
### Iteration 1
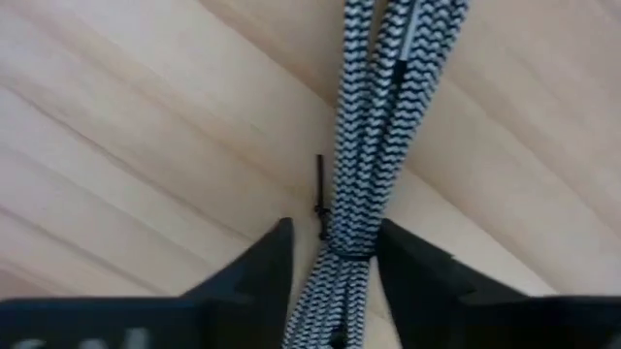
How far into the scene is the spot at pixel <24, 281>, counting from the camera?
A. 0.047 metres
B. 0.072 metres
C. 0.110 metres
C. 0.110 metres

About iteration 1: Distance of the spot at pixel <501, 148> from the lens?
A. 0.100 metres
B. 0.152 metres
A. 0.100 metres

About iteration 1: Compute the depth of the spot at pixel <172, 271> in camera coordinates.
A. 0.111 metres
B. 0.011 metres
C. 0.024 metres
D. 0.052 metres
A. 0.111 metres


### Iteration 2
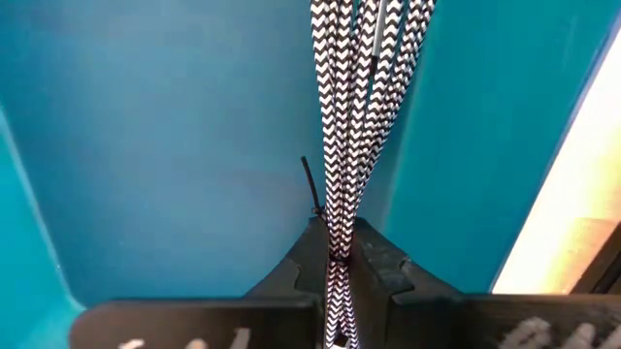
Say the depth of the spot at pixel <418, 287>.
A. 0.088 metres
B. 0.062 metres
B. 0.062 metres

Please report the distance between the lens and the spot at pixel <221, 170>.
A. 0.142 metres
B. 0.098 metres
A. 0.142 metres

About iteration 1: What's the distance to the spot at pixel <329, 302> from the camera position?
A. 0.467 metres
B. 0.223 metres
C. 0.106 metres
C. 0.106 metres

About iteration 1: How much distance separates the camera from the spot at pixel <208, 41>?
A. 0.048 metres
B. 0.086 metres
B. 0.086 metres


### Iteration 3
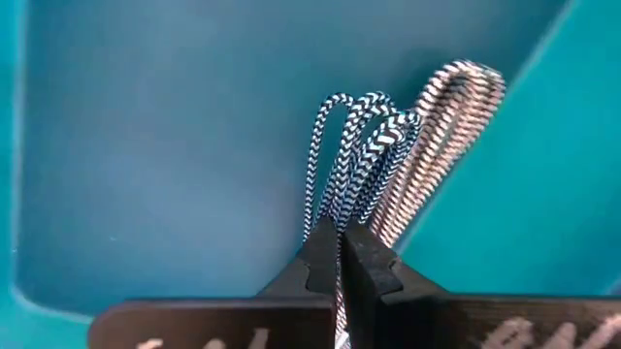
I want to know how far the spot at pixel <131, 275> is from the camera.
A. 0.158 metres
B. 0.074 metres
A. 0.158 metres

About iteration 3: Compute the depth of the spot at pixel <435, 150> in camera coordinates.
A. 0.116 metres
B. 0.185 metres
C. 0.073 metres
A. 0.116 metres

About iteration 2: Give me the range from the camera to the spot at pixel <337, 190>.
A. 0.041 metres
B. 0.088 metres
B. 0.088 metres

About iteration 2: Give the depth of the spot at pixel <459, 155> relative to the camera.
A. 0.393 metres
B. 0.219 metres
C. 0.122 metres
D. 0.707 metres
C. 0.122 metres

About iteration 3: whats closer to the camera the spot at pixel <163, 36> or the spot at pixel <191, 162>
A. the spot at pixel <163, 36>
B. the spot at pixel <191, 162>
A. the spot at pixel <163, 36>

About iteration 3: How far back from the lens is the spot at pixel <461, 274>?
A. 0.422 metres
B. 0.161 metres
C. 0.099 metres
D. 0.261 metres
B. 0.161 metres

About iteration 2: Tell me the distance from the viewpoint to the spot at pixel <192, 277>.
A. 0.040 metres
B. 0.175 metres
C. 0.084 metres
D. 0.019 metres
B. 0.175 metres

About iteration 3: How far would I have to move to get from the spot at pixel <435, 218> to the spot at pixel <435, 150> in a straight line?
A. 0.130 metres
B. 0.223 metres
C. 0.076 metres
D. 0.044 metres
D. 0.044 metres

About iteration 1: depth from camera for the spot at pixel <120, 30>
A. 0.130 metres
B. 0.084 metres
B. 0.084 metres

